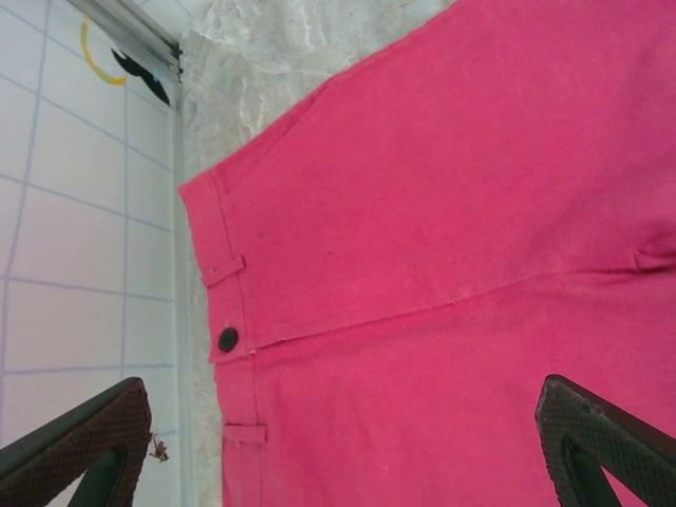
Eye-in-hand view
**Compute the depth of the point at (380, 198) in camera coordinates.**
Somewhere near 332 millimetres.

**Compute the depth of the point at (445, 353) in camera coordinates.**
Somewhere near 282 millimetres.

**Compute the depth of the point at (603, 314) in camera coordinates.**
Somewhere near 248 millimetres.

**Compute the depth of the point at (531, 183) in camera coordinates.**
Somewhere near 286 millimetres.

